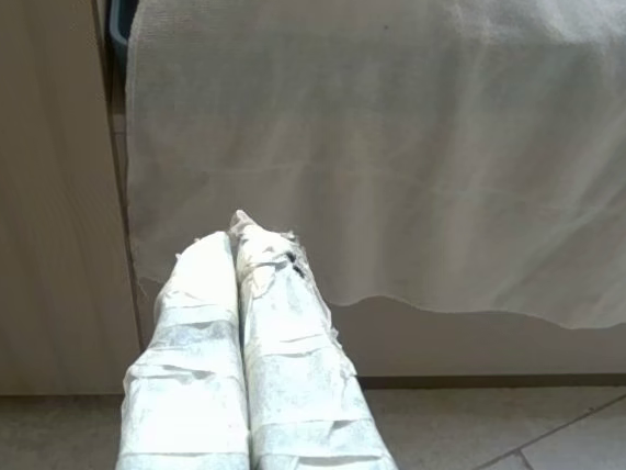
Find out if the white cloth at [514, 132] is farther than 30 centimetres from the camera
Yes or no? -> yes
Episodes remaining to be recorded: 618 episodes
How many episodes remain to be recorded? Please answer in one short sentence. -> There are 618 episodes remaining to be recorded.
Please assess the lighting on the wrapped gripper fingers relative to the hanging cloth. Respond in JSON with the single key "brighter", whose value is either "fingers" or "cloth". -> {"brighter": "fingers"}
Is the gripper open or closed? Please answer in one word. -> Closed
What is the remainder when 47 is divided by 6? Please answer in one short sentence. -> The remainder is 5.
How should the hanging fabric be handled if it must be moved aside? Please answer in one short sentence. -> It should be grasped gently near its lower edge and drawn aside slowly to avoid snagging or tearing it.
